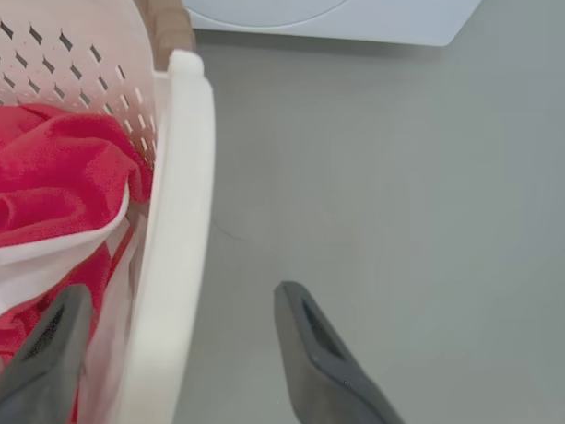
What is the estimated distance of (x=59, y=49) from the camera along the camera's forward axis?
0.167 metres

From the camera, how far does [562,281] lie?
0.767 ft

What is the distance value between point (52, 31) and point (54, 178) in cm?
6.0

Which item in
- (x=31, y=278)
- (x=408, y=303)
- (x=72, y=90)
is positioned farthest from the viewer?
(x=408, y=303)

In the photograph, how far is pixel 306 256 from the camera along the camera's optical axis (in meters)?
0.234

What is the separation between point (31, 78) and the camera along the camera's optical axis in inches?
6.97

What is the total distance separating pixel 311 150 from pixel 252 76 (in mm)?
59

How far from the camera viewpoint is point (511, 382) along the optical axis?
21.5cm

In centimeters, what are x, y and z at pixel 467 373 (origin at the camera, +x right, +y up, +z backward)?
(8.0, -7.1, -21.5)

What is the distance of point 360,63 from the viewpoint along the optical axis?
0.923 ft

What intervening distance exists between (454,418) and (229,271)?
0.386ft

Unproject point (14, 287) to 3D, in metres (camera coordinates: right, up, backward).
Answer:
(-0.084, -0.023, -0.128)

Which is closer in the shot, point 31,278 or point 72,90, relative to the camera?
point 31,278

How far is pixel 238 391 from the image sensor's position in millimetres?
207

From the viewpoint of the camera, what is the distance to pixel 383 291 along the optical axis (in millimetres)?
229

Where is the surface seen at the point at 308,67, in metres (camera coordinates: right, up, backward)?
(0.013, 0.082, -0.279)

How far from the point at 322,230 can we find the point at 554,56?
160 mm

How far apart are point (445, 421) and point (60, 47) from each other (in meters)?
0.222

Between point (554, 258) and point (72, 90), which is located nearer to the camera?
point (72, 90)

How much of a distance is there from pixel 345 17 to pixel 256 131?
0.251 feet

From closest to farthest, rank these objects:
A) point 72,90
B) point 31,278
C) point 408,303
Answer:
1. point 31,278
2. point 72,90
3. point 408,303

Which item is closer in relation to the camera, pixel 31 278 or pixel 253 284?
pixel 31 278

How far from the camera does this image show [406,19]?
272 mm
